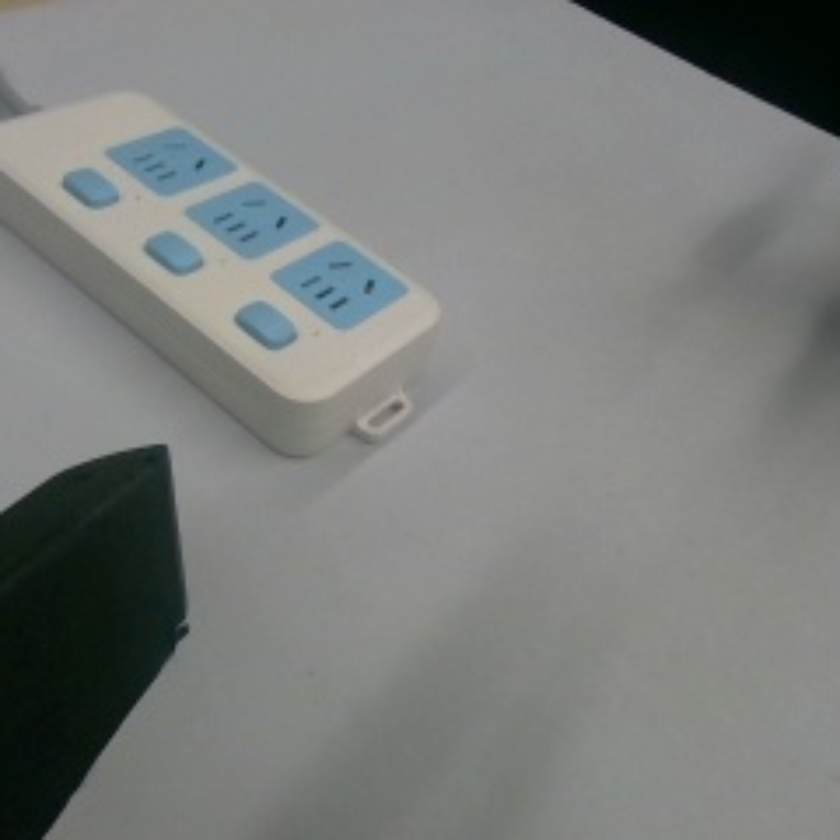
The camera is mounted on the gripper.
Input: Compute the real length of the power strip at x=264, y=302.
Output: approx. 0.174 metres
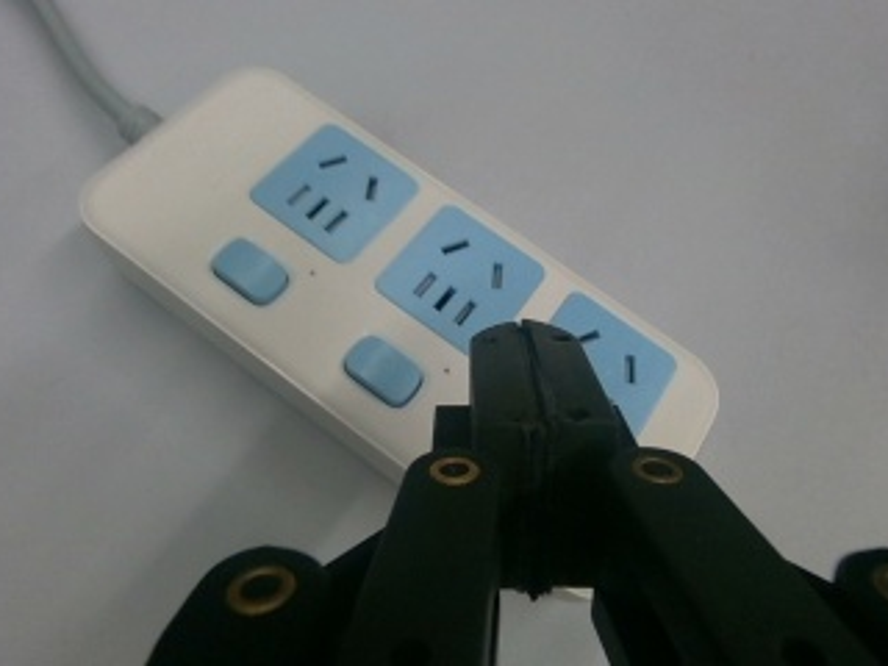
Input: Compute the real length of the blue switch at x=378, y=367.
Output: approx. 0.018 metres
